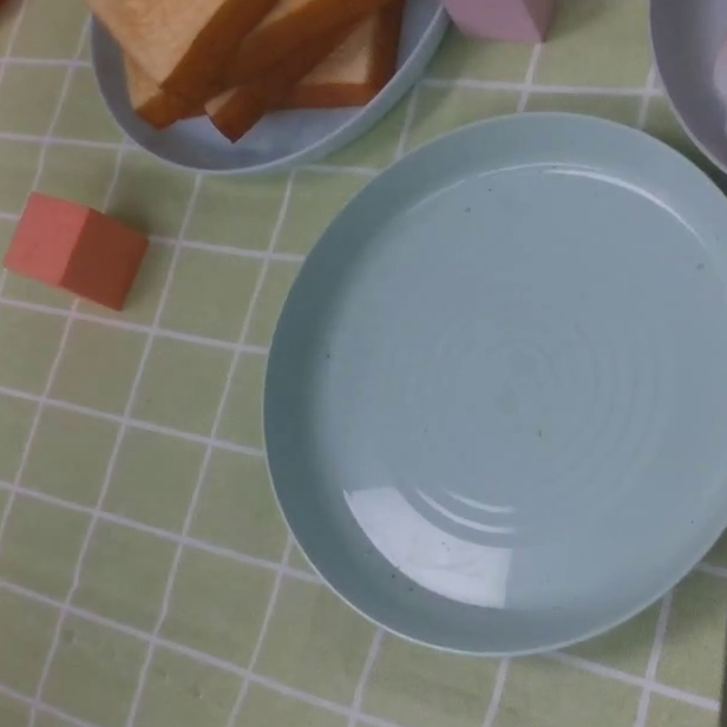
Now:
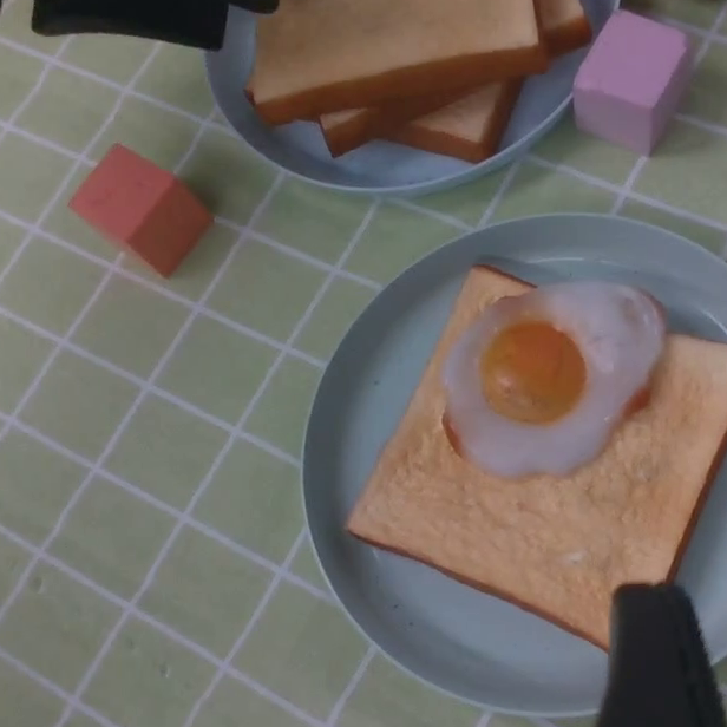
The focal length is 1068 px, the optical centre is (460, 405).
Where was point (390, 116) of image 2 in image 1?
[273, 83]
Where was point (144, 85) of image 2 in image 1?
[61, 129]
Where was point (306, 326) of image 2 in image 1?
[253, 319]
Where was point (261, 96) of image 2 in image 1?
[137, 101]
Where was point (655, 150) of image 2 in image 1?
[547, 34]
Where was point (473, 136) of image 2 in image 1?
[359, 77]
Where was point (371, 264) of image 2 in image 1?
[299, 240]
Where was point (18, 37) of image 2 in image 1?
out of view
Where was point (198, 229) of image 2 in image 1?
[135, 254]
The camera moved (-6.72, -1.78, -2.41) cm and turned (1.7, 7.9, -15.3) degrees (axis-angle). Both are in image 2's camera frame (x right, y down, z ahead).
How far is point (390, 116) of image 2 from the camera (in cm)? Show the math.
In image 1: (273, 83)
Lens distortion: small
Corrected for the turn = (273, 83) rotated by (-1.7, -7.9, 15.3) degrees = (212, 50)
Disparity in x = 212 − 390 = -178 px
Pixels from centre = 212 − 460 = -248 px
Depth = (focal length × move right − pixels from centre × move ahead) / disparity = (1068 × (-6.72) − (-248) × (-2.41)) / (-178) = (-7176.96 − 597.68) / (-178) = -7774.64 / (-178) = 43.7 cm
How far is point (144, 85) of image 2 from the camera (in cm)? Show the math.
In image 1: (61, 129)
Lens distortion: small
Corrected for the turn = (61, 129) rotated by (-1.7, -7.9, 15.3) degrees = (-21, 27)
Disparity in x = -21 − 144 = -165 px
Pixels from centre = -21 − 460 = -481 px
Depth = (focal length × move right − pixels from centre × move ahead) / disparity = (1068 × (-6.72) − (-481) × (-2.41)) / (-165) = (-7176.96 − 1159.21) / (-165) = -8336.17 / (-165) = 50.5 cm
